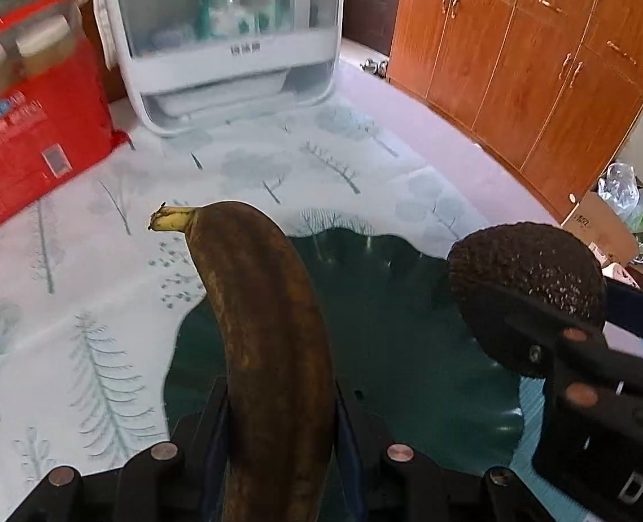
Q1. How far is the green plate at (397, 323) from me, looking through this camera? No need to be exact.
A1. 24 centimeters.

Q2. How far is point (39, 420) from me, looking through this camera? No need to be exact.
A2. 17 centimeters.

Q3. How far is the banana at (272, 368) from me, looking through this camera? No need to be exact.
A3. 9 centimeters.

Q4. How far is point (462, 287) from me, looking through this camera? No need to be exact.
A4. 12 centimeters.

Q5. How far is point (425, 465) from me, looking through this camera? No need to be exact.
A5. 7 centimeters.

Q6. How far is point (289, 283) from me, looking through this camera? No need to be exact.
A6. 11 centimeters.

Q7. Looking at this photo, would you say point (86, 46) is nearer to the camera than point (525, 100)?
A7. Yep.

